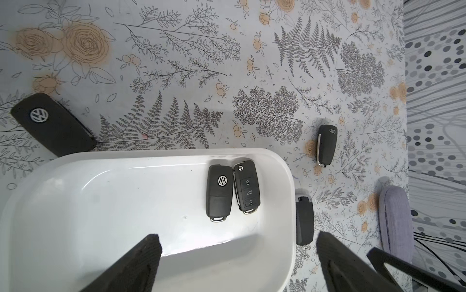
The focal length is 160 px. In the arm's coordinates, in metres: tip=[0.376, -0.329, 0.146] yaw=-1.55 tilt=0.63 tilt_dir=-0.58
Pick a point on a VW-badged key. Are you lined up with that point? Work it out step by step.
VW-badged key: pixel (220, 193)
Going straight down, the gripper lands at: (198, 191)
Offset right in the image ≈ 0.025 m
Offset up in the image ≈ -0.001 m
Image right, in the arm's axes = (cos(yaw), sin(yaw)) = (cos(-1.55), sin(-1.55)) = (0.021, -1.000)
Image up, in the arm's axes = (-sin(yaw), cos(yaw)) = (1.000, 0.021)
Move = offset right × image right + offset up × image up = 0.025 × (0.021, -1.000) + (-0.001) × (1.000, 0.021) = (0.000, -0.025) m
Goal = tip + move = (0.376, -0.329) + (0.000, -0.025) = (0.376, -0.354) m
Length of the move = √(0.000² + (-0.025)²) = 0.025 m
Lined up (within 0.02 m)? 0.025 ≥ 0.02, so no
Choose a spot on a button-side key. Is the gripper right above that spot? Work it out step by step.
Button-side key: pixel (246, 188)
Going straight down, the gripper lands at: (198, 191)
Offset right in the image ≈ 0.062 m
Offset up in the image ≈ 0.002 m
Image right, in the arm's axes = (cos(yaw), sin(yaw)) = (cos(-1.55), sin(-1.55)) = (0.021, -1.000)
Image up, in the arm's axes = (-sin(yaw), cos(yaw)) = (1.000, 0.021)
Move = offset right × image right + offset up × image up = 0.062 × (0.021, -1.000) + 0.002 × (1.000, 0.021) = (0.003, -0.062) m
Goal = tip + move = (0.376, -0.329) + (0.003, -0.062) = (0.379, -0.391) m
Length of the move = √(0.003² + (-0.062)²) = 0.062 m
Lined up (within 0.02 m)? 0.062 ≥ 0.02, so no
